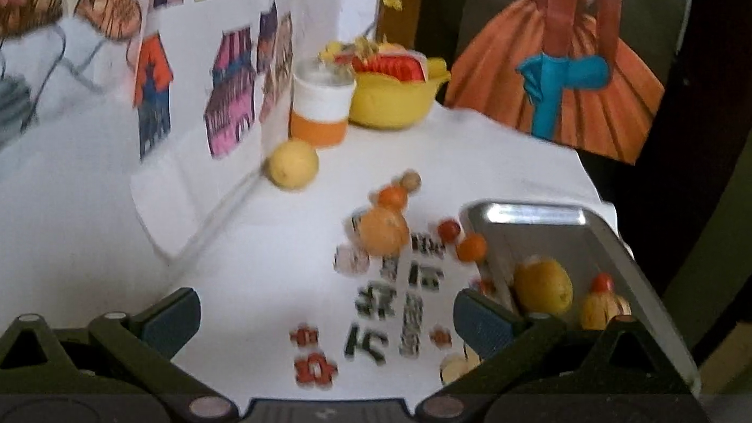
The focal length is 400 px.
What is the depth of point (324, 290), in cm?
33.7
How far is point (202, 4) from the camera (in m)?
0.258
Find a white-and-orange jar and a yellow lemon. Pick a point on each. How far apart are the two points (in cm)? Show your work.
White-and-orange jar: at (322, 108), depth ≈ 51.5 cm
Yellow lemon: at (292, 164), depth ≈ 43.6 cm
Difference across the image ≈ 8.6 cm
Depth difference = 51.5 - 43.6 = 7.9 cm
Distance = sqrt(difference across the image^2 + depth difference^2) = sqrt(8.6^2 + 7.9^2) = 11.7 cm
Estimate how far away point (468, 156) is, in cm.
58.8
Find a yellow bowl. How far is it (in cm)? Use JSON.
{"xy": [393, 97], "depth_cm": 56.5}
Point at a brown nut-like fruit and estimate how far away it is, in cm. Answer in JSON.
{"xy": [410, 179], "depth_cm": 47.1}
